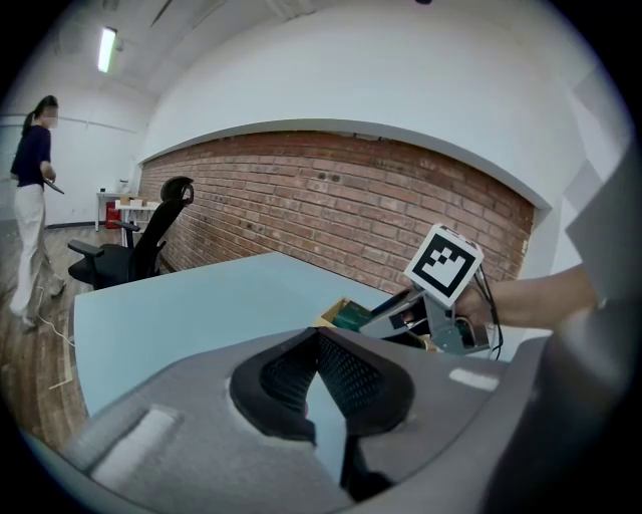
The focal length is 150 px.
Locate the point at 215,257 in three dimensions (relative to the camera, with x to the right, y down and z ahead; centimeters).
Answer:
(-80.2, 1.8, 103.6)

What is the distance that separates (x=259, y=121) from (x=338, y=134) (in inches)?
17.09

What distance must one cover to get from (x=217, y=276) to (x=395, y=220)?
71.5 centimetres

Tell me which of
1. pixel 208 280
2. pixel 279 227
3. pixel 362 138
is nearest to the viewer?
pixel 208 280

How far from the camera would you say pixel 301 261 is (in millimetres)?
780

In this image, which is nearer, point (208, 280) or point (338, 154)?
point (208, 280)

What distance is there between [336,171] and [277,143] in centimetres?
42.3

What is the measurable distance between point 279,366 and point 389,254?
2.208ft

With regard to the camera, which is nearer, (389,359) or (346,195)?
(389,359)

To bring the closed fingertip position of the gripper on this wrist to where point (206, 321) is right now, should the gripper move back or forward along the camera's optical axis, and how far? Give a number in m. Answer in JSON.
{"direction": "forward", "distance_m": 0.135}

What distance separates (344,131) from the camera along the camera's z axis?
588mm

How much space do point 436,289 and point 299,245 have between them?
2.277ft

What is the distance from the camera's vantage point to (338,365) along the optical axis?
8.1 centimetres

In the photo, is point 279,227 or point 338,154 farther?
point 279,227

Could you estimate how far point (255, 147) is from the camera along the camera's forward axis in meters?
0.81

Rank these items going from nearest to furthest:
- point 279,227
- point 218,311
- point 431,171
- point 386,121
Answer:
point 218,311, point 386,121, point 431,171, point 279,227

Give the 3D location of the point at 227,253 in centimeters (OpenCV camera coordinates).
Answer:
(-65.5, -1.2, 98.3)

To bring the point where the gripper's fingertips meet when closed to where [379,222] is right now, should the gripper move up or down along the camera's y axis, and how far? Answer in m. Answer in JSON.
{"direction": "up", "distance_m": 0.201}

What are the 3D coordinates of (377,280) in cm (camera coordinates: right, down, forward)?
(27.2, 11.9, 67.8)

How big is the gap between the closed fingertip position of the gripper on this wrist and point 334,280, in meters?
0.55

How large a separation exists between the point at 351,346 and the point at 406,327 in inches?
5.09

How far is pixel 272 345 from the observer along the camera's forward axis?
80mm

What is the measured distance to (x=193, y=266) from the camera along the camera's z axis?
1181 mm

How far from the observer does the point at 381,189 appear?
62.1 cm

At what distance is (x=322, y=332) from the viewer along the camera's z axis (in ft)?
0.32

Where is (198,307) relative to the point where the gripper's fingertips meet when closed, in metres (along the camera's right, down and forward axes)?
(-0.271, 0.061, 0.159)

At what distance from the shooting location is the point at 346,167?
65.7cm
